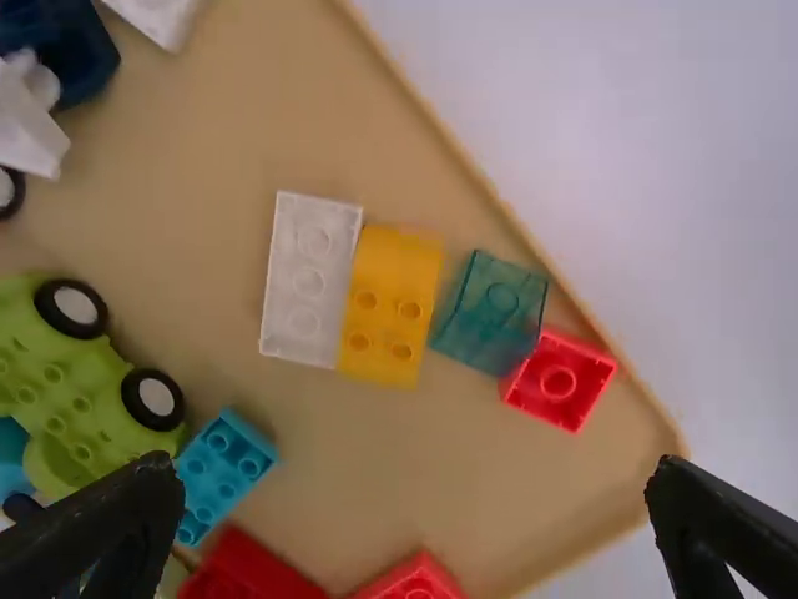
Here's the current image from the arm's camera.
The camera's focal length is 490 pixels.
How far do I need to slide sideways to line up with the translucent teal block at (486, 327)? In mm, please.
29 mm right
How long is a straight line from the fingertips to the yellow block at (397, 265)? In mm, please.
95 mm
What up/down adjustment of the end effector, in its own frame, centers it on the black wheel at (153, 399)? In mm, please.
51 mm down
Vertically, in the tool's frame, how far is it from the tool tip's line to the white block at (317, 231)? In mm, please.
17 mm up
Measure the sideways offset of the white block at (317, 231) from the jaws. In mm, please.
35 mm left
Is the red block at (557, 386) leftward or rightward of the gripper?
Right
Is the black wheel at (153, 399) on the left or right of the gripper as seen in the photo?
Left
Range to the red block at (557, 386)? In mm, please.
183 mm
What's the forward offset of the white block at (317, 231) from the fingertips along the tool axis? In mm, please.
105 mm
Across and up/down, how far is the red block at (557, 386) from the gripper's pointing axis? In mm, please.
55 mm right, 36 mm down
